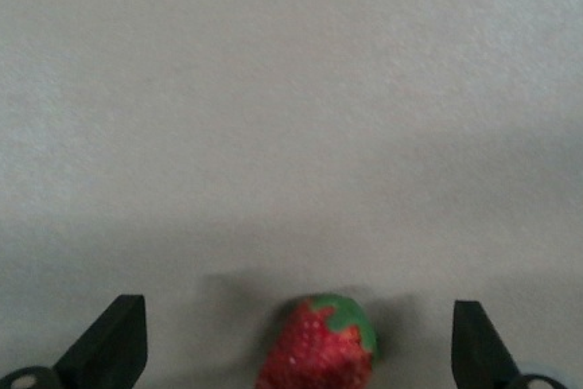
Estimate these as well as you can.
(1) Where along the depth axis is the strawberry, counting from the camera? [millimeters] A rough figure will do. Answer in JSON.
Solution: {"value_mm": 151}
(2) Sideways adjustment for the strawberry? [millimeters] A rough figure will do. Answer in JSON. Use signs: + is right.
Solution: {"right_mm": 8}
